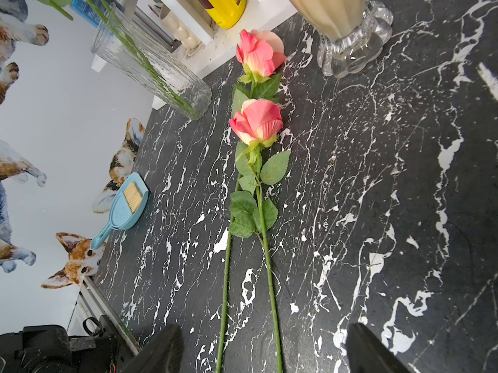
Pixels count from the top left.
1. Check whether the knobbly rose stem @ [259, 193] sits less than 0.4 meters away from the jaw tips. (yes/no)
yes
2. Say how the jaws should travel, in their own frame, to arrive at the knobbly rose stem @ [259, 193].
left by 0.010 meters, down by 0.040 meters, forward by 0.230 meters
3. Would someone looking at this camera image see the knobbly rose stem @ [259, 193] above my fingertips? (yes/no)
yes
